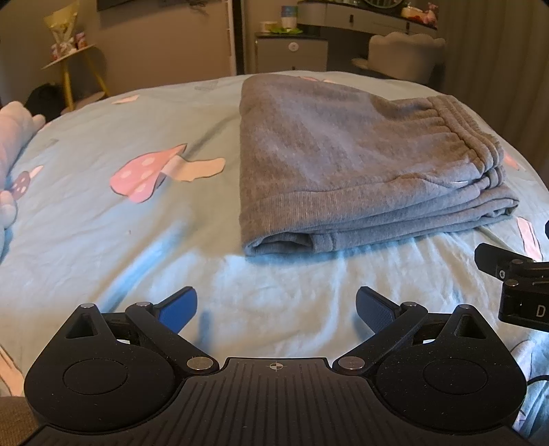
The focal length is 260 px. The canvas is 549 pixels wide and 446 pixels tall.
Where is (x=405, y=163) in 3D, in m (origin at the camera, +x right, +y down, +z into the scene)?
(0.118, -0.062, 0.209)

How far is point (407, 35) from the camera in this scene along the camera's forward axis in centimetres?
88.8

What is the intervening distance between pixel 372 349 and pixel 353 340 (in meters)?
0.089

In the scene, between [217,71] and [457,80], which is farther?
[217,71]

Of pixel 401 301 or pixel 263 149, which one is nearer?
pixel 401 301

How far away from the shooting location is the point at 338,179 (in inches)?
7.03

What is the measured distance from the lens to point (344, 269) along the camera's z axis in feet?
0.602

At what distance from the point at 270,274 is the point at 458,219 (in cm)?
17.6

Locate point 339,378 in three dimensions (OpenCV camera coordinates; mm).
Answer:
(16, 37, 55)

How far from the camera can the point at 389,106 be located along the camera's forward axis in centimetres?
26.7

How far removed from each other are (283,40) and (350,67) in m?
0.442

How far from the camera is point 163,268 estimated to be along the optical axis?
0.184 meters

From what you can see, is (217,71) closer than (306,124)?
No

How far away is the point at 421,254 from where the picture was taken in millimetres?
188

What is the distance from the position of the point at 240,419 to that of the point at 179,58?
1.947m

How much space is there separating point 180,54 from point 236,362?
76.08 inches

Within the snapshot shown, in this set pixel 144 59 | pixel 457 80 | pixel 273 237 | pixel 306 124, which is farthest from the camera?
pixel 144 59

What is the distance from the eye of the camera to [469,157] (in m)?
0.200

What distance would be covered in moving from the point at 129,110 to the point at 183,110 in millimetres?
143

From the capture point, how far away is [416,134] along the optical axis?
0.244 m

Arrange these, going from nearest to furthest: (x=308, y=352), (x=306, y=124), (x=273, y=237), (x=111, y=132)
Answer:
1. (x=308, y=352)
2. (x=273, y=237)
3. (x=306, y=124)
4. (x=111, y=132)

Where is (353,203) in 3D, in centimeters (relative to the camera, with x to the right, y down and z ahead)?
(5.1, -1.8, 16.2)

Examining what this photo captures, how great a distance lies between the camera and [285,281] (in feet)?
0.583
